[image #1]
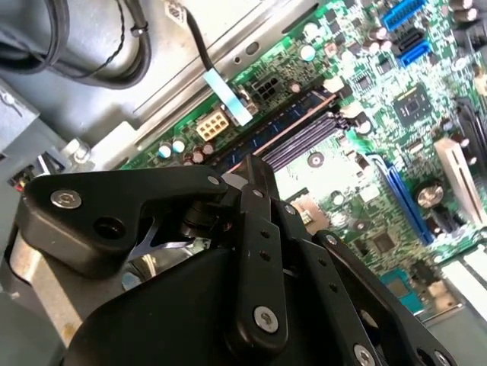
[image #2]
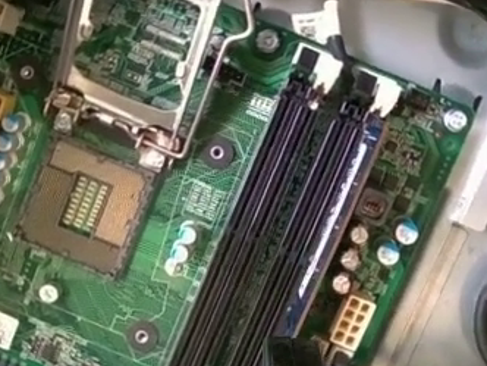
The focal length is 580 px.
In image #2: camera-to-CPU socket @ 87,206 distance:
21.4 cm
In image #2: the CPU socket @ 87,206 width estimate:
4.1 cm
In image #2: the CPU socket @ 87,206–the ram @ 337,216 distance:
9.3 cm
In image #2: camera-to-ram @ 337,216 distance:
18.4 cm
